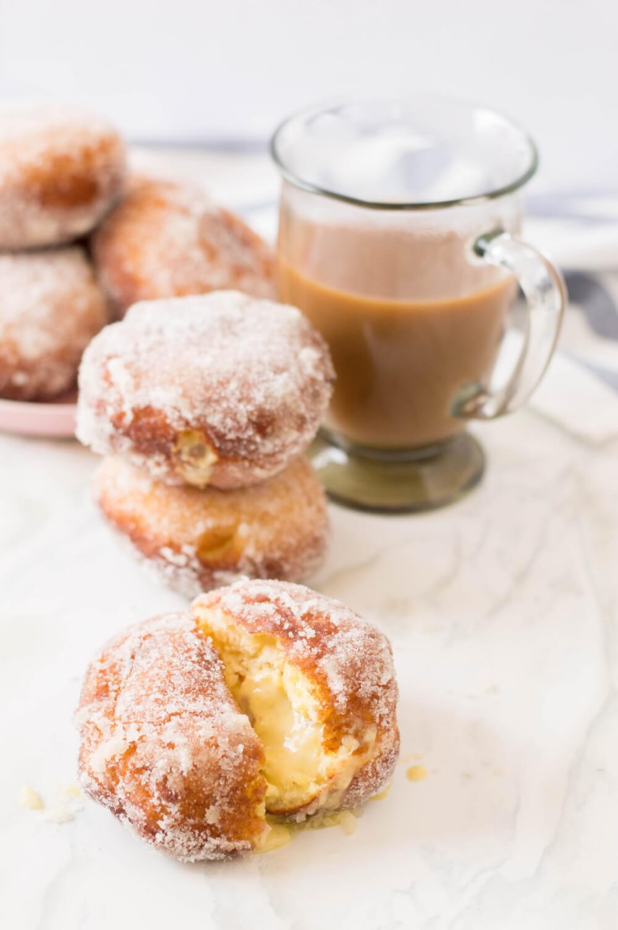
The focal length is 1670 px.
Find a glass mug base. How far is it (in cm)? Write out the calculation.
Location: (398, 473)
Endpoints: (319, 475), (482, 473)
Size in the image = sqrt((482 - 319)**2 + (475 - 473)**2) = 163 px
Physical size ~ 5.8 cm
Distance from the camera = focal length * physical size / size in the image = 1670 * 5.8 / 163 = 59.4 cm
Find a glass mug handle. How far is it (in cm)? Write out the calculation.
Location: (535, 332)
Endpoints: (502, 414), (531, 247)
Size in the image = sqrt((531 - 502)**2 + (414 - 247)**2) = 169 px
Physical size ~ 5.6 cm
Distance from the camera = focal length * physical size / size in the image = 1670 * 5.6 / 169 = 55.3 cm
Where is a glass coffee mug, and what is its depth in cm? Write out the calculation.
Location: (411, 285)
Endpoints: (402, 101), (422, 509)
Size in the image = sqrt((422 - 402)**2 + (509 - 101)**2) = 408 px
Physical size ~ 13.9 cm
Distance from the camera = focal length * physical size / size in the image = 1670 * 13.9 / 408 = 56.9 cm
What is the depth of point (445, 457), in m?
0.60
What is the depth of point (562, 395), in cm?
64.9
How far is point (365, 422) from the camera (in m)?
0.58
